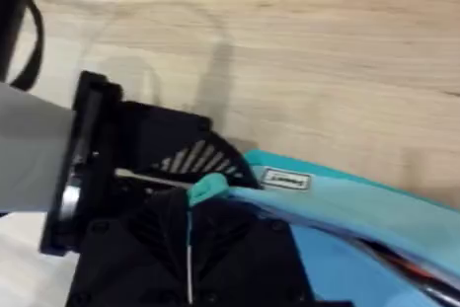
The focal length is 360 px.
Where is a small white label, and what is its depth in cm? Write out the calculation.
Position in the image: (285, 179)
Endpoints: (263, 176), (310, 183)
Apparent span = √((310 - 263)² + (183 - 176)²) = 48 px
Actual span ≈ 3.3 cm
Depth = focal length · actual span / apparent span = 360 · 3.3 / 48 = 24.8 cm
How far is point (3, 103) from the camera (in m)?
0.147
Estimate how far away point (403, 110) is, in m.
0.272
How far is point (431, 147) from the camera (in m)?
0.262
